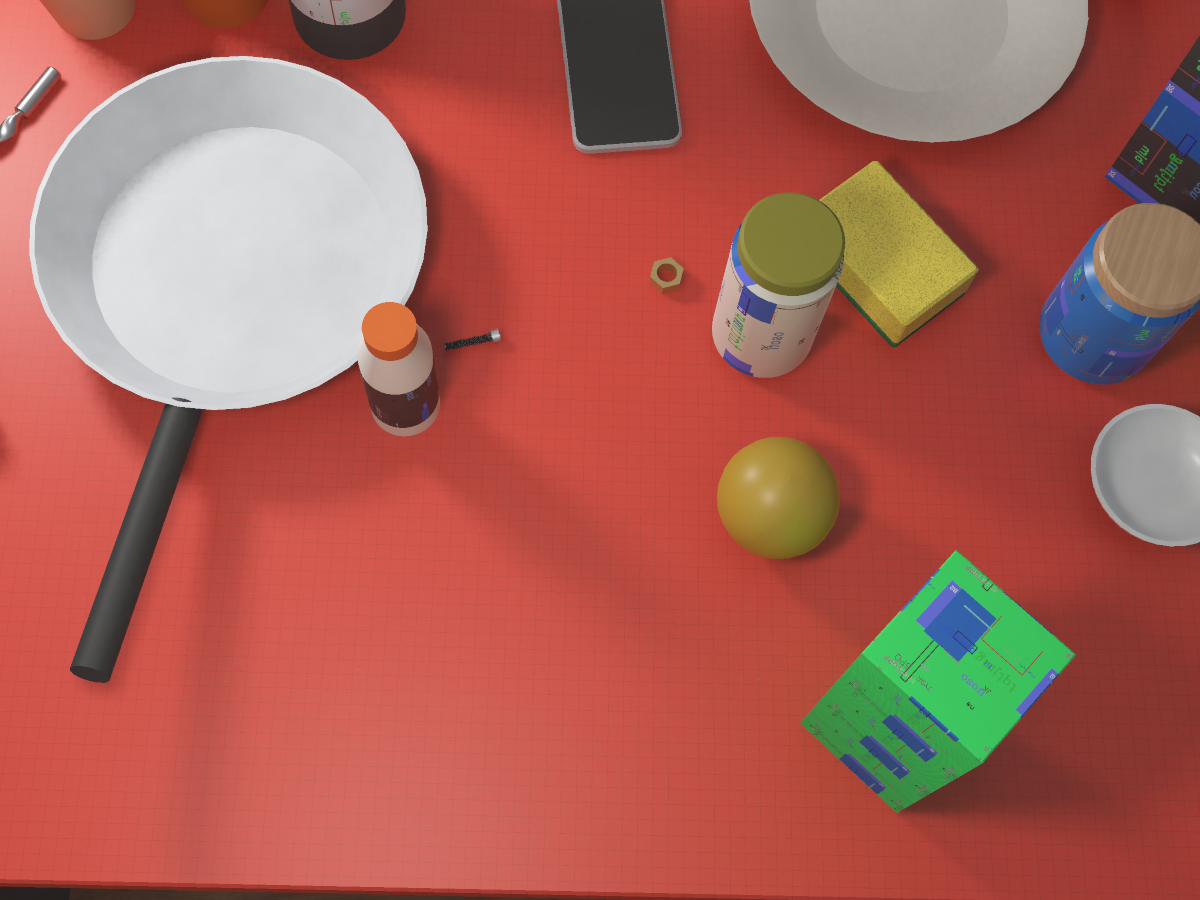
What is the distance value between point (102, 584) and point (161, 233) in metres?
0.252

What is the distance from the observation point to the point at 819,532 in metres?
0.928

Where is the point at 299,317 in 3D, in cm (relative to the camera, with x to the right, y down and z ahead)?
(-18.8, -8.3, 101.1)

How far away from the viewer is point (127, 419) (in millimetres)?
988

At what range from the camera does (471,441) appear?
0.992m

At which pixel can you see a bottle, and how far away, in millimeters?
[398, 370], 904 millimeters

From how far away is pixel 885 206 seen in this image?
101.5cm

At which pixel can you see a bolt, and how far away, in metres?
(473, 340), 1.007 metres

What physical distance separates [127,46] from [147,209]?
126 mm

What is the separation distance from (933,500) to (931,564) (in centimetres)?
4.1

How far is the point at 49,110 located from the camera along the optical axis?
1057mm

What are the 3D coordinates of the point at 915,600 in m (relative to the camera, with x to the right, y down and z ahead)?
(0.150, 0.072, 0.771)

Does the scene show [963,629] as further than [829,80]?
No

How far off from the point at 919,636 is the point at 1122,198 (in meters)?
0.438

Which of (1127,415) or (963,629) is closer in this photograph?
(963,629)

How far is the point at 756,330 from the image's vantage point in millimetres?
945

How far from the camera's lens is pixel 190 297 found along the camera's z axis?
1012 millimetres

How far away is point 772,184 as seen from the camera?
1.059m

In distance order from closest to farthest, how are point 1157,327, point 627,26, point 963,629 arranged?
point 963,629, point 1157,327, point 627,26
